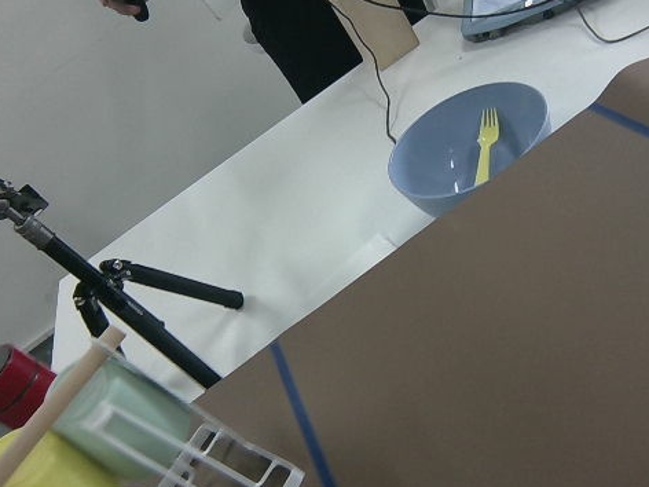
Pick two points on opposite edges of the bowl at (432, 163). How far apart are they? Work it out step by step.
Actual size ≈ 19.2 cm
Edge pixels: (399, 190), (535, 89)
Apparent size = √((535 - 399)² + (190 - 89)²) = 169 px
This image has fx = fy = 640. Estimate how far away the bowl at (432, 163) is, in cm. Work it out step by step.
Distance from the camera = focal length · actual size / apparent size = 640 · 19.2 / 169 = 72.7 cm
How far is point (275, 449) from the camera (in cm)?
52.6
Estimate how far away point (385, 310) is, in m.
0.58
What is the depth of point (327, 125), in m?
1.12
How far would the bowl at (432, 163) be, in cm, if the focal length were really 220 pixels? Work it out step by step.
Distance from the camera = focal length · actual size / apparent size = 220 · 19.2 / 169 = 25.0 cm
